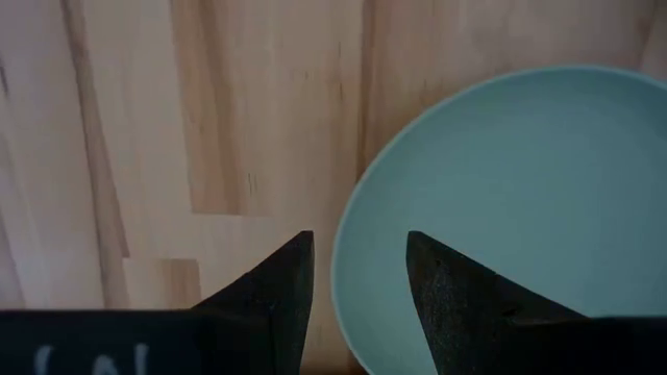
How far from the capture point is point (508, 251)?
18.8 cm

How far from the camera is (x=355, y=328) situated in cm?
17.8

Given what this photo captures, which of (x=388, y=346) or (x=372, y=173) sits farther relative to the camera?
(x=388, y=346)

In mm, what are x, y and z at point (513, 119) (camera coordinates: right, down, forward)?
(85, -34, 160)

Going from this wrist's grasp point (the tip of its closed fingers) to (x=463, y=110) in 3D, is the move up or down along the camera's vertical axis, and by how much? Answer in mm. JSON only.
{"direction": "up", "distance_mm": 56}

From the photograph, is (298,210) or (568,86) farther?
(298,210)

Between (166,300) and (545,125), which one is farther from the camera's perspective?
(166,300)

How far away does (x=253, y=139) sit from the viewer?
179 mm

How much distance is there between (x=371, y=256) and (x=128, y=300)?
154 millimetres

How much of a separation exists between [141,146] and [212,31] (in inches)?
2.81

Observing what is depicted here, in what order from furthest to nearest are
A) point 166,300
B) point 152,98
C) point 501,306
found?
1. point 166,300
2. point 152,98
3. point 501,306

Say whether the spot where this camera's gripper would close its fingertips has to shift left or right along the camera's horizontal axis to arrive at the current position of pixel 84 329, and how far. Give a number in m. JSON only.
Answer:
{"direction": "left", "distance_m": 0.036}

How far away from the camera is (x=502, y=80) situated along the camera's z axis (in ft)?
0.48

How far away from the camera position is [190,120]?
0.18m

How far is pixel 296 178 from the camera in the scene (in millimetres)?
185

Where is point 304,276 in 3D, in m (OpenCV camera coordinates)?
(-0.008, 0.022, 0.085)

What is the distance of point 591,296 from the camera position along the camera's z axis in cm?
18.9

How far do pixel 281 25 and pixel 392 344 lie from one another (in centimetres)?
17.6

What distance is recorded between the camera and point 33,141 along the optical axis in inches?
7.04

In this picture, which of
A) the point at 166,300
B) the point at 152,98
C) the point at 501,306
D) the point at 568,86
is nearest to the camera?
the point at 501,306

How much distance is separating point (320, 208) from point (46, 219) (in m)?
0.16

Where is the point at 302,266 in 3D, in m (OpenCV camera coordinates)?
(-0.008, 0.018, 0.082)

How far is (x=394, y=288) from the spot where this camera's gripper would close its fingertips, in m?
0.09

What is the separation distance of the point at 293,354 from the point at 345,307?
0.10m

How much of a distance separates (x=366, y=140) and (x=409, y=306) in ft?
0.32

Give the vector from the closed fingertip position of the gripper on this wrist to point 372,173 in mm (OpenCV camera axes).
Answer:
(7, -27, 48)

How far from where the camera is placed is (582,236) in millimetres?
185
